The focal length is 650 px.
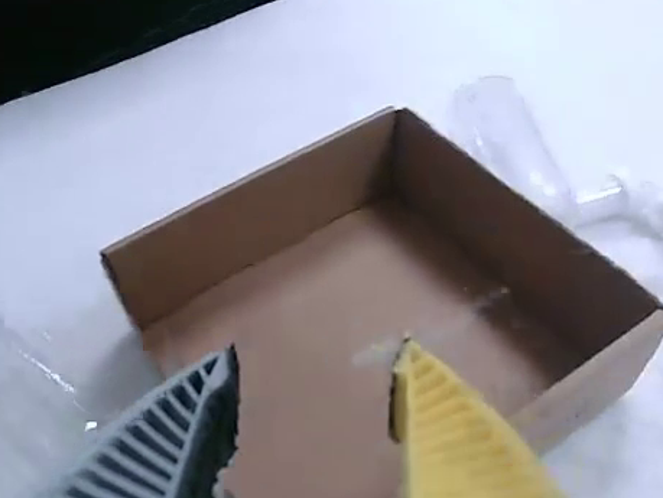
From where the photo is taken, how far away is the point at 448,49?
44.7cm

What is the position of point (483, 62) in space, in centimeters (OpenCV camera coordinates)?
(9.9, -12.2, 43.4)

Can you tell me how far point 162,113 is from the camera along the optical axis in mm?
422

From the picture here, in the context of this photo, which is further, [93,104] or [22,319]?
[93,104]

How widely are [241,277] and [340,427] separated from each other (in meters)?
0.093

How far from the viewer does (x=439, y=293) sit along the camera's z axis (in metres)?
0.311

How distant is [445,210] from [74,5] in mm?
411

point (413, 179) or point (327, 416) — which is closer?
point (327, 416)

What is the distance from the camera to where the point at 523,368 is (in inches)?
11.14

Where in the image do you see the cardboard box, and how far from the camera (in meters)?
(253, 228), 0.314 meters

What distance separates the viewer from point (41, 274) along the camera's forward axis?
33.3 cm

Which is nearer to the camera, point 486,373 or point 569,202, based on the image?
point 486,373

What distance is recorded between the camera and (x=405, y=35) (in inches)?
18.20

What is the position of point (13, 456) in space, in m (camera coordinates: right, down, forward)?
(-0.133, 0.087, 0.266)

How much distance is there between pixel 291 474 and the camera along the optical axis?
10.12 inches

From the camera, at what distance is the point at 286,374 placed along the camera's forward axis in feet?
0.940

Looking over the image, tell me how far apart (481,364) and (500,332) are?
0.74 inches

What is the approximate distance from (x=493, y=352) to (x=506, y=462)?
0.194 metres
